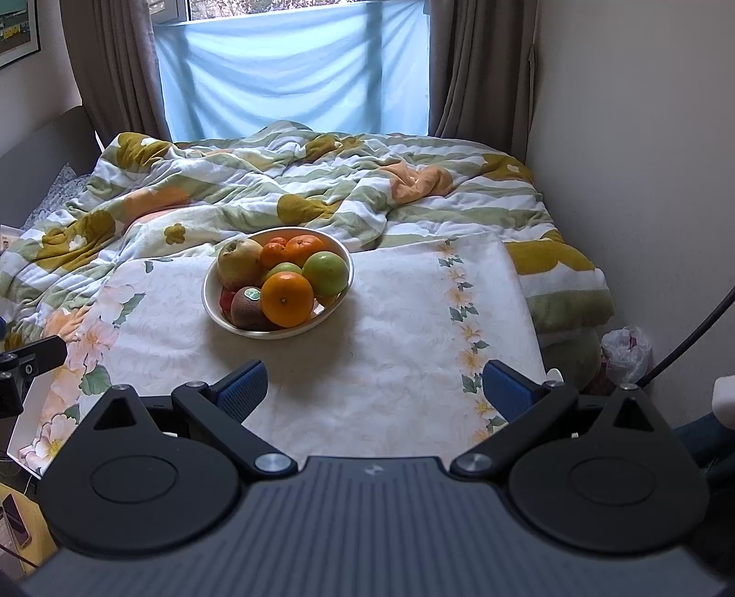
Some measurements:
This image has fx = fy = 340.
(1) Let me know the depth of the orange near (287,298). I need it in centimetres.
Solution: 34.0
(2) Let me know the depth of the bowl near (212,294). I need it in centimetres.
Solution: 40.6
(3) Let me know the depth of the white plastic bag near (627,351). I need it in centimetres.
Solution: 64.5
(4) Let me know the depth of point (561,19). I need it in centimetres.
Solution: 78.3
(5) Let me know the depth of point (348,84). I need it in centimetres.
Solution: 138.0
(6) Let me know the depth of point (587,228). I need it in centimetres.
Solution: 90.2
